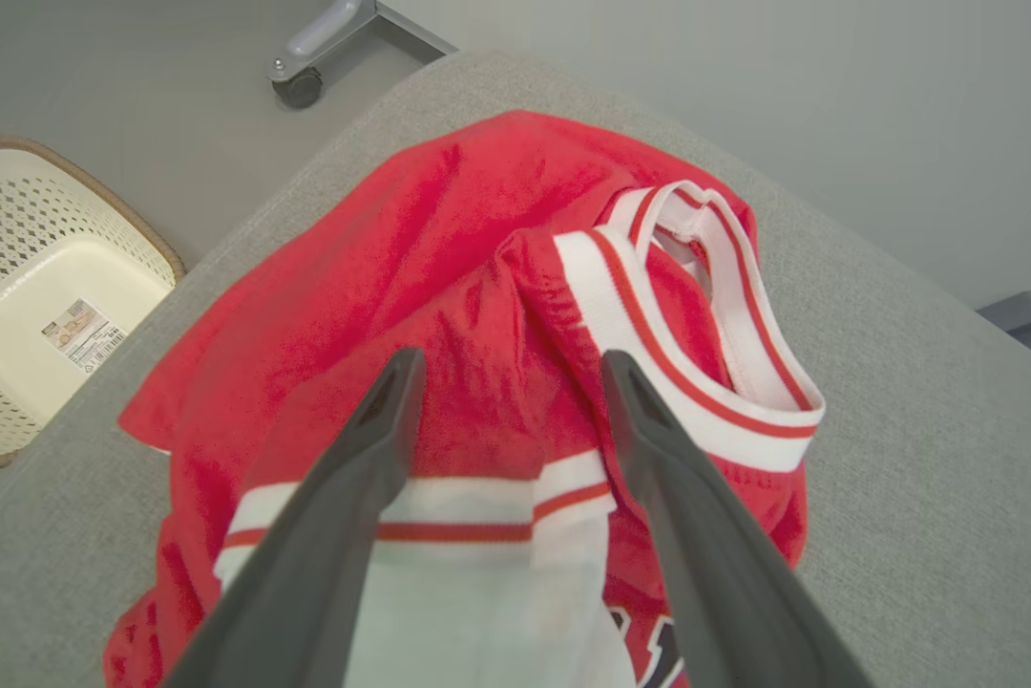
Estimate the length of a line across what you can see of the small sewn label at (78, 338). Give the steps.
Physical size ≈ 5.9 cm
Edge pixels: (65, 355), (101, 313)
Apparent size = sqrt((101 - 65)^2 + (355 - 313)^2) = 55 px
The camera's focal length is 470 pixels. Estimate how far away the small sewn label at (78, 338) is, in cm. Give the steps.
Distance = focal length * physical size / apparent size = 470 * 5.9 / 55 = 50.4 cm
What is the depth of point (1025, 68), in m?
0.371
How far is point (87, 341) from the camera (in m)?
0.505
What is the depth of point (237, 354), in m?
0.152
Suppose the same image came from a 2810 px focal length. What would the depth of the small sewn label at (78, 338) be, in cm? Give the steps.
Distance = focal length * physical size / apparent size = 2810 * 5.9 / 55 = 301.4 cm
